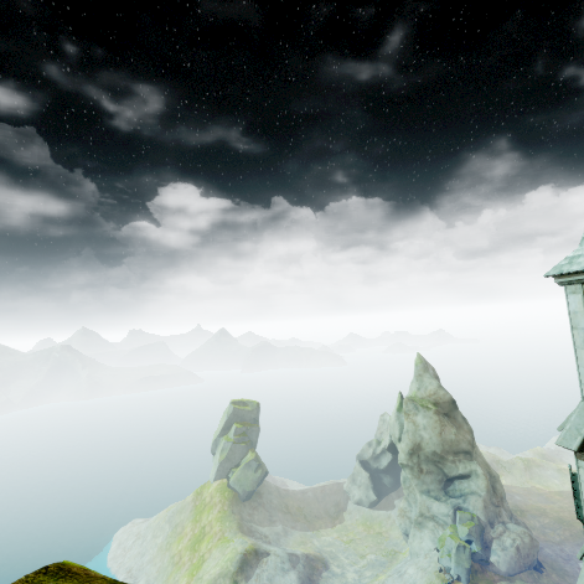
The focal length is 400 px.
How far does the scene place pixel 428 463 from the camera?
64.8m

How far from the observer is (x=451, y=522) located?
58.4 metres

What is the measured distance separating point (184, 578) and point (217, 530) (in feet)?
25.0

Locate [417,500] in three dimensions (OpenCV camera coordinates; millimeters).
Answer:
(20783, 33295, 64866)

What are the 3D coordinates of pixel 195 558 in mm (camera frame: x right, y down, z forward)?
(-14994, 42965, 70019)

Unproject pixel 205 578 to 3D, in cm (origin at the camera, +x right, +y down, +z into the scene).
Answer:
(-1206, 4165, 6318)

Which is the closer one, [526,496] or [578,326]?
[578,326]

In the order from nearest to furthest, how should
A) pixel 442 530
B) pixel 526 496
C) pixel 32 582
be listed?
pixel 32 582
pixel 442 530
pixel 526 496

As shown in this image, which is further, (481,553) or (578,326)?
(481,553)

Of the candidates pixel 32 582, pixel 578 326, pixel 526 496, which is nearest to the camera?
pixel 32 582

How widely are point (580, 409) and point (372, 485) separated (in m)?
74.5

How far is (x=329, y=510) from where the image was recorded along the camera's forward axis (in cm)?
8243

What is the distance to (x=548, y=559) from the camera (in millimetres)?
58036

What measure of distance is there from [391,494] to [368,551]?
45.5ft

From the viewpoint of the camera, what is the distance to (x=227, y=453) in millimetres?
82970

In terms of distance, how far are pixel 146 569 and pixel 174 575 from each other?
7.64 m

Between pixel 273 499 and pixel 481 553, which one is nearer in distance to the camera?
pixel 481 553

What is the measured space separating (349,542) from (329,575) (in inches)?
403

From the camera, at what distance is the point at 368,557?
67.5 metres

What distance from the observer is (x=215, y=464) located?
83.4 metres

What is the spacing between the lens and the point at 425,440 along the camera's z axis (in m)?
65.1

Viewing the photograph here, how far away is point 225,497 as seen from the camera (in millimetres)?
77553

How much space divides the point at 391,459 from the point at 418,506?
17.9 metres
